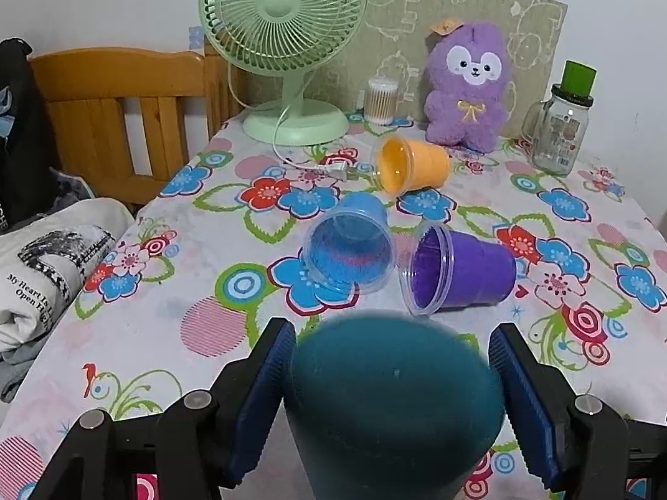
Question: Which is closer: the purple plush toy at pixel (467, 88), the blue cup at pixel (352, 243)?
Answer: The blue cup.

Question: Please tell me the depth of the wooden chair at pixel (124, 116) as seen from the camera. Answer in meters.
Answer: Roughly 0.671 m.

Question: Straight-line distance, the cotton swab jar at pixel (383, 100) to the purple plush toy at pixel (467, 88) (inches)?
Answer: Roughly 5.9 in.

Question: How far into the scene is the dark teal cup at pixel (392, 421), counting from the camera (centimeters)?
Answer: Roughly 7.9 cm.

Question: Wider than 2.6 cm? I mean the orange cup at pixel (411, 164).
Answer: Yes.

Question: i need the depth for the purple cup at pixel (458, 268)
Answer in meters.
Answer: Roughly 0.285 m.

